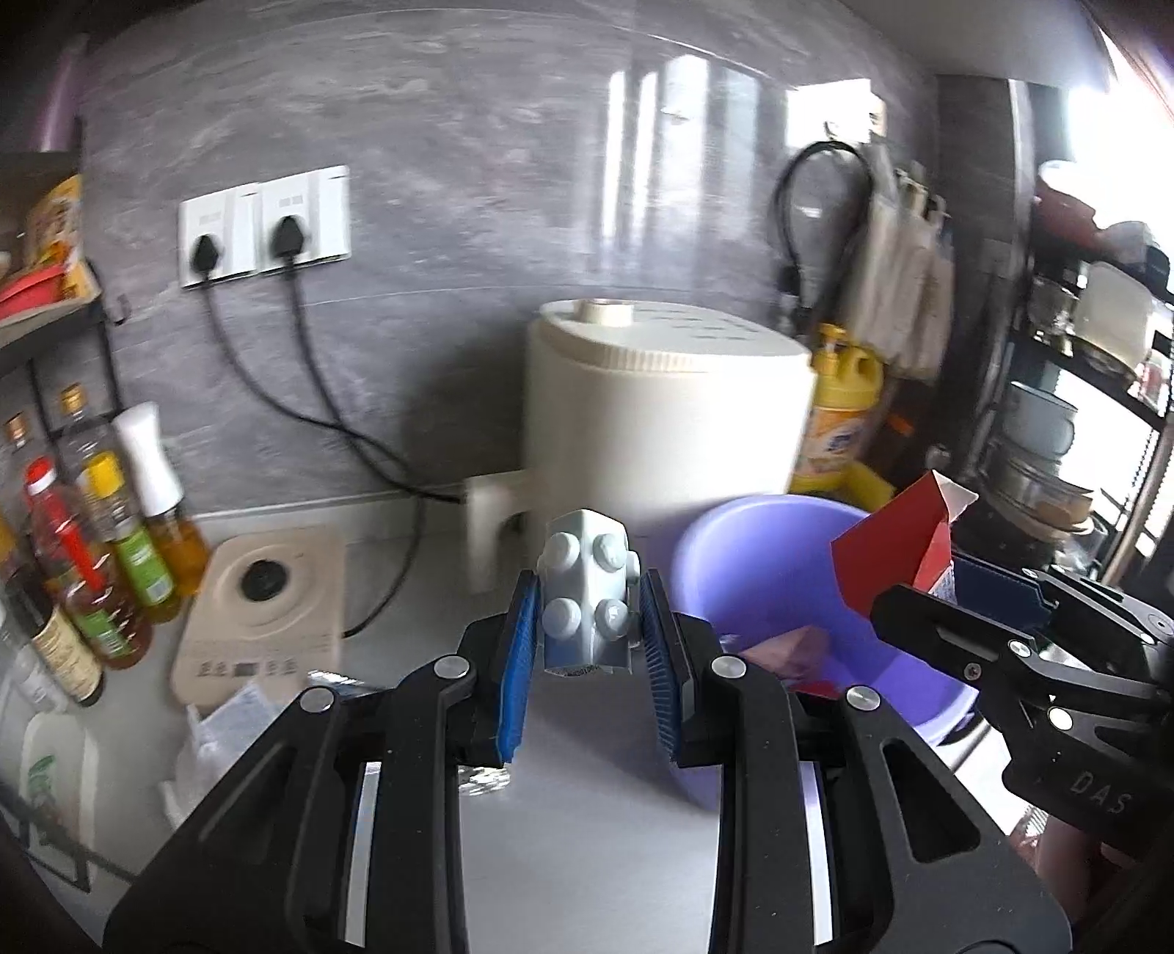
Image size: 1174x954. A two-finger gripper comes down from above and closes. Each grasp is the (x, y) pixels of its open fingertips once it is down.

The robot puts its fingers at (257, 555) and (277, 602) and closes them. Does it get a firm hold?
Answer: Yes

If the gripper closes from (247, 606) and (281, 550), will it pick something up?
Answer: Yes

